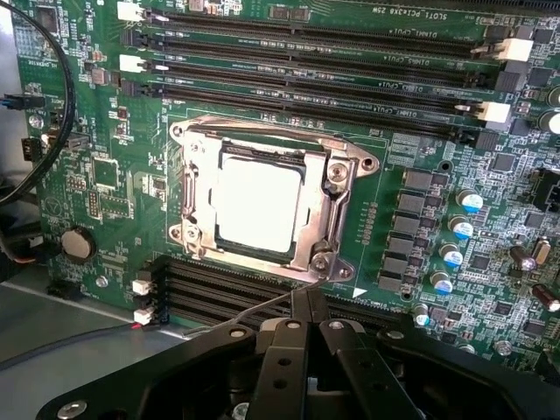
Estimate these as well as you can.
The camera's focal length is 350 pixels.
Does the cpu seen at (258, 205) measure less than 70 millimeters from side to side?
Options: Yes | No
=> Yes
